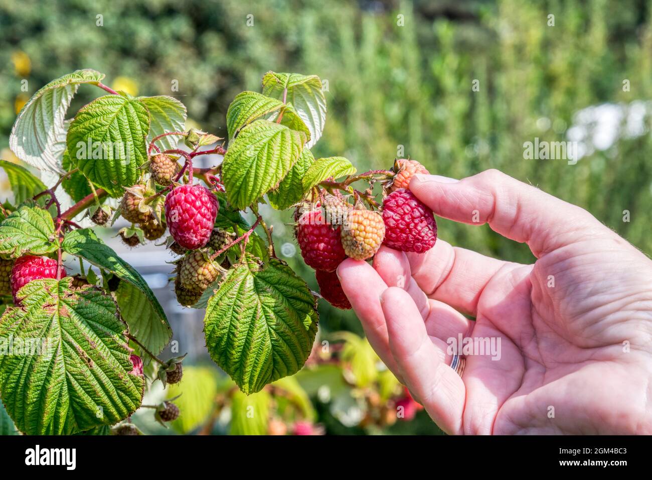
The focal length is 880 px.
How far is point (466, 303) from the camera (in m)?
0.435
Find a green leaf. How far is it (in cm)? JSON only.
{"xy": [260, 323], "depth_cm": 31.3}
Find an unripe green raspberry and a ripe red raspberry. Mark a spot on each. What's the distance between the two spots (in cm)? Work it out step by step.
Unripe green raspberry: at (362, 234), depth ≈ 32.5 cm
Ripe red raspberry: at (191, 215), depth ≈ 29.9 cm
Difference in the image plane ≈ 5.9 cm
Depth difference = 32.5 - 29.9 = 2.6 cm
Straight-line distance = √(difference in the image plane² + depth difference²) = √(5.9² + 2.6²) = 6.4 cm
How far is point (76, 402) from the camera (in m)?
0.298
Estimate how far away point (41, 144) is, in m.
0.335
